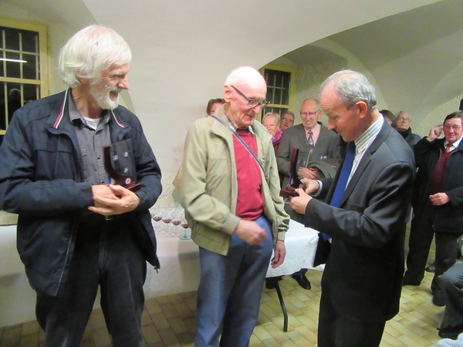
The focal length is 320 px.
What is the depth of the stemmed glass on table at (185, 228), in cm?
199.9
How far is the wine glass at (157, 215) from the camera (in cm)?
227.9
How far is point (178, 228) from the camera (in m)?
2.123
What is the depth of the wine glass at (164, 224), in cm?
217.8
